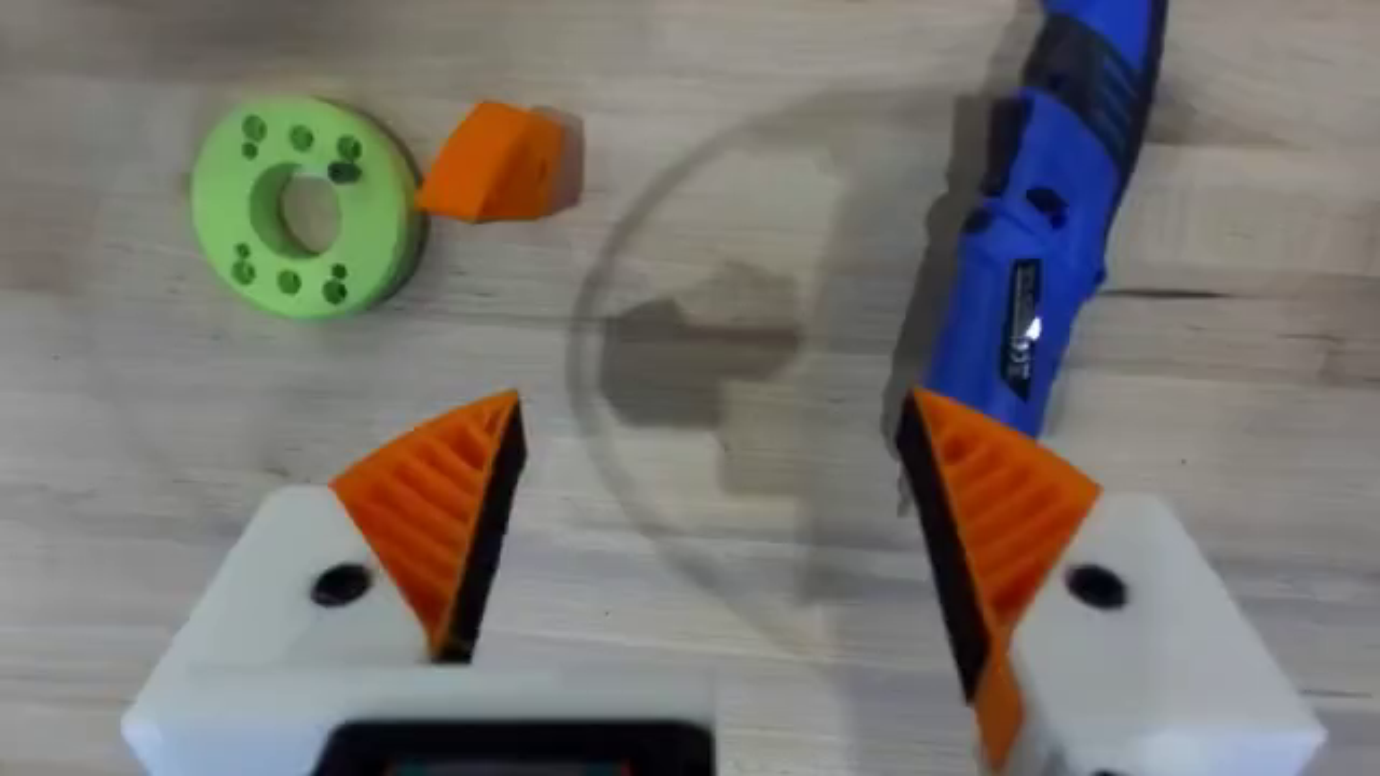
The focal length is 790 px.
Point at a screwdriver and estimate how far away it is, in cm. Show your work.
Position in the image: (1053, 238)
Endpoints: (980, 186), (1111, 222)
Span in the image = √((1111 − 980)² + (222 − 186)²) = 136 px
Physical span ≈ 4.7 cm
Distance = focal length × physical span / span in the image = 790 × 4.7 / 136 = 27.3 cm
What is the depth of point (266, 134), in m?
0.310
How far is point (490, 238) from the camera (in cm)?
33.3
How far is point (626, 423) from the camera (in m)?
0.346
